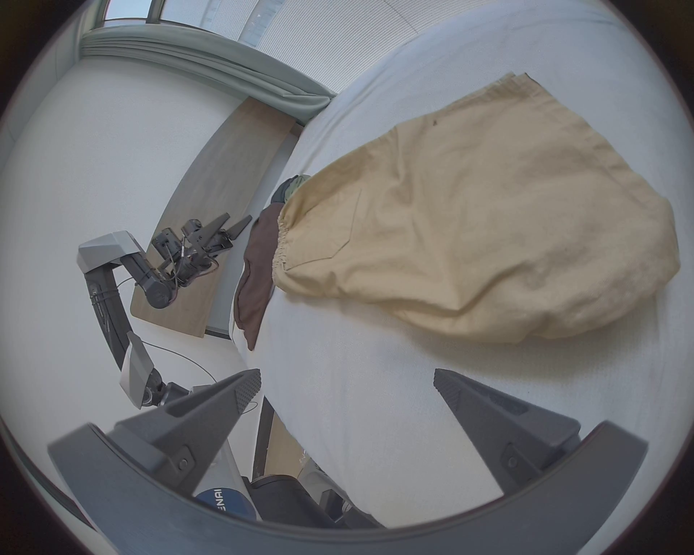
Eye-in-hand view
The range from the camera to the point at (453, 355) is 116 mm.
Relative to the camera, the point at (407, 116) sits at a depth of 242 mm.
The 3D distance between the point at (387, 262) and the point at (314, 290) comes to 118 mm.
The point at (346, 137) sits 408 mm from the camera.
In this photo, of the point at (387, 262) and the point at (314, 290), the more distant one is the point at (314, 290).
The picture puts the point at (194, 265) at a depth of 314 mm.
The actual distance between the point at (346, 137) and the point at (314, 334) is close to 465 mm.
